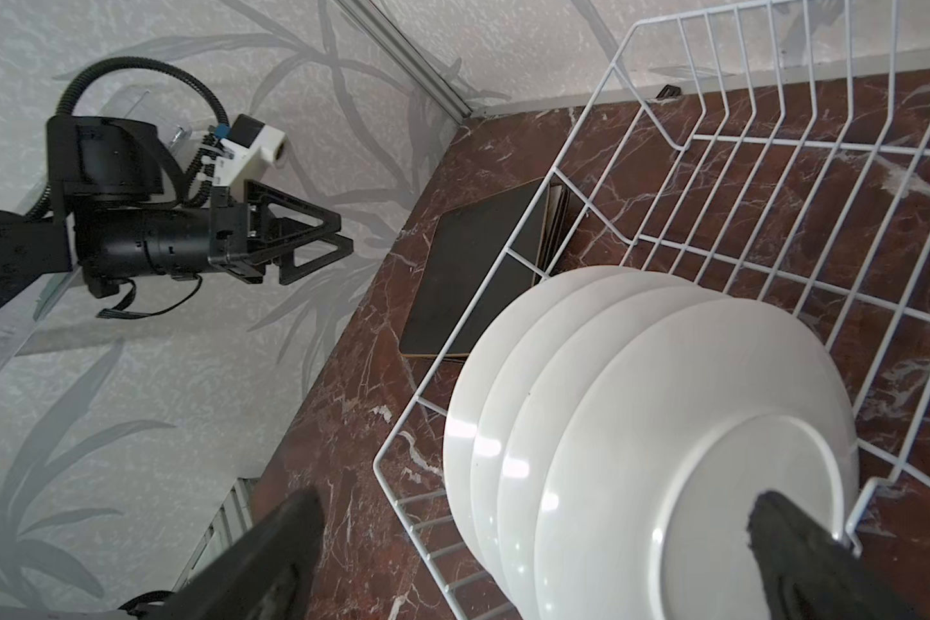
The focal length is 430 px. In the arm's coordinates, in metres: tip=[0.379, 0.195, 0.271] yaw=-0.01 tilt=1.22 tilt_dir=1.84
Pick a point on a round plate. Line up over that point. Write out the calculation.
Round plate: pixel (727, 364)
Spot straight below the gripper: (697, 556)
Offset right in the image ≈ 0.030 m
Offset up in the image ≈ 0.064 m
Image right, in the arm's axes = (cos(yaw), sin(yaw)) = (cos(-0.01), sin(-0.01)) = (1.000, -0.010)
Image up, in the arm's axes = (-sin(yaw), cos(yaw)) = (0.010, 1.000)
Move = offset right × image right + offset up × image up = 0.030 × (1.000, -0.010) + 0.064 × (0.010, 1.000) = (0.031, 0.064) m
Goal = tip + move = (0.379, 0.195) + (0.031, 0.064) = (0.410, 0.259) m
Length of the move = √(0.031² + 0.064²) = 0.071 m
Lined up to begin with (within 0.02 m)? 0.071 ≥ 0.02, so no
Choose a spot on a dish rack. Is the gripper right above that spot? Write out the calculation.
Dish rack: pixel (787, 155)
Spot straight below the gripper: (697, 556)
Offset right in the image ≈ 0.103 m
Offset up in the image ≈ 0.288 m
Image right, in the arm's axes = (cos(yaw), sin(yaw)) = (cos(-0.01), sin(-0.01)) = (1.000, -0.010)
Image up, in the arm's axes = (-sin(yaw), cos(yaw)) = (0.010, 1.000)
Move = offset right × image right + offset up × image up = 0.103 × (1.000, -0.010) + 0.288 × (0.010, 1.000) = (0.106, 0.287) m
Goal = tip + move = (0.379, 0.195) + (0.106, 0.287) = (0.485, 0.482) m
Length of the move = √(0.106² + 0.287²) = 0.306 m
Lined up (within 0.02 m)? 0.306 ≥ 0.02, so no
